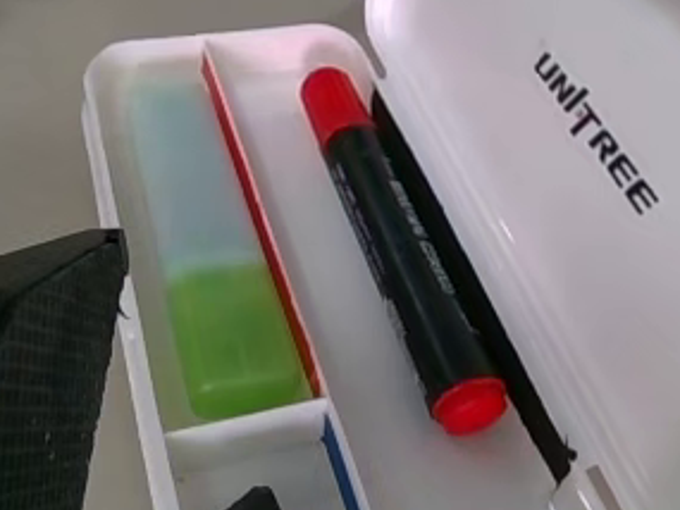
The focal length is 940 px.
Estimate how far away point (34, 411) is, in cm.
7.6
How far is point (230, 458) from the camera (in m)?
0.209
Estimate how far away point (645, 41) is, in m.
0.229
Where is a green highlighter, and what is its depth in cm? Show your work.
Pixel: (239, 365)
Endpoints: (159, 256), (254, 232)
Size in pixels = sqrt((254 - 159)^2 + (256 - 232)^2) = 98 px
Actual size ≈ 2.5 cm
Depth = focal length * actual size / size in pixels = 940 * 2.5 / 98 = 24.0 cm
